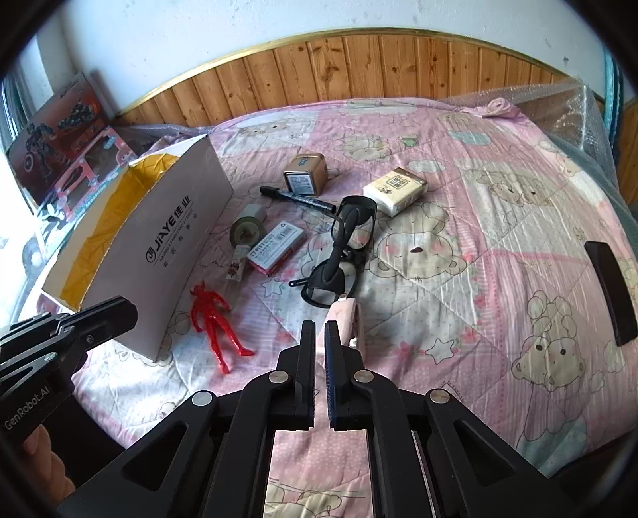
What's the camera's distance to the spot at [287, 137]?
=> It's about 50.2 centimetres away.
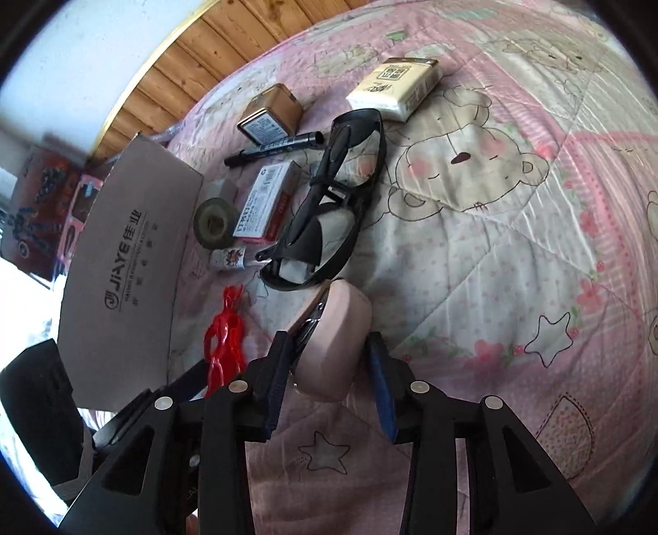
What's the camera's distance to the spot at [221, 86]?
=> It's about 46.2 centimetres away.
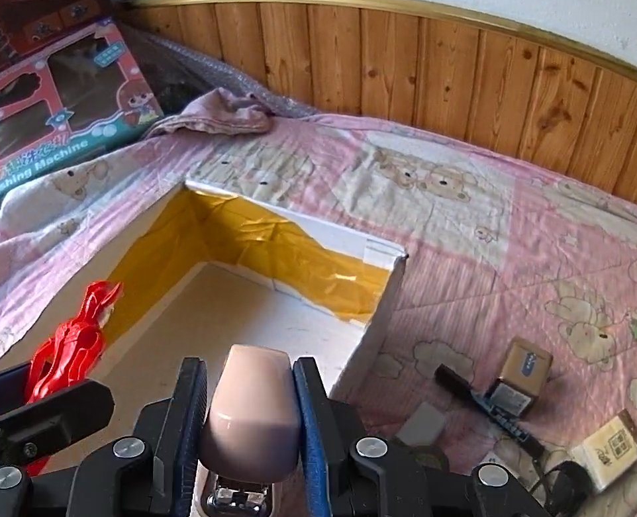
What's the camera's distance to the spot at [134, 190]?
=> It's about 56.9 centimetres away.
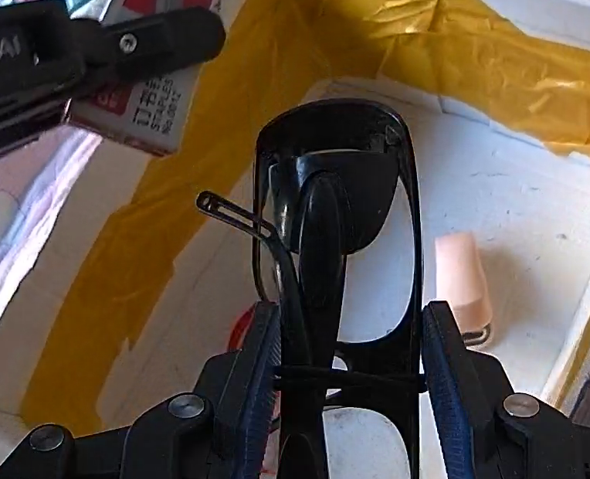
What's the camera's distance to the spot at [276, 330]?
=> It's about 11.2 centimetres away.
